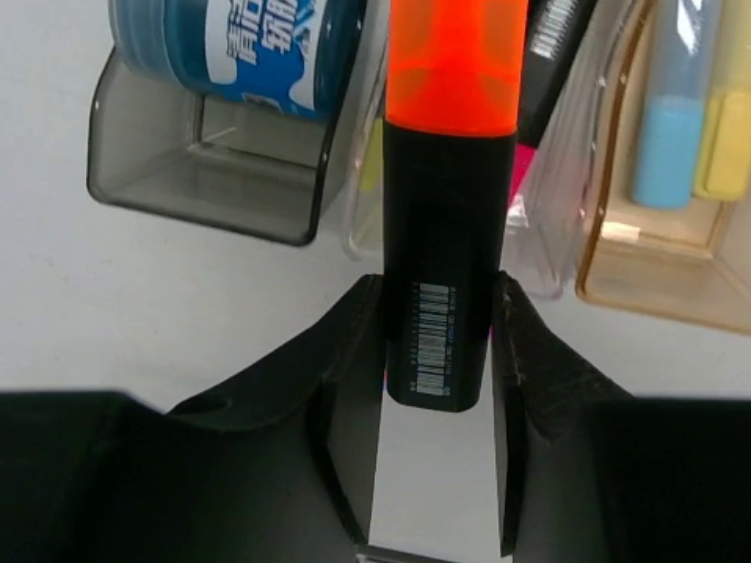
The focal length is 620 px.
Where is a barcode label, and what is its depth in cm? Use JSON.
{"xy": [554, 27], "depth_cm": 23.4}
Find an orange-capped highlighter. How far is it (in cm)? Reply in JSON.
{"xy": [460, 7], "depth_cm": 11.2}
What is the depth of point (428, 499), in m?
0.326
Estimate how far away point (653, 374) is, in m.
0.299
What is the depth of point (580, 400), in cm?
7.6
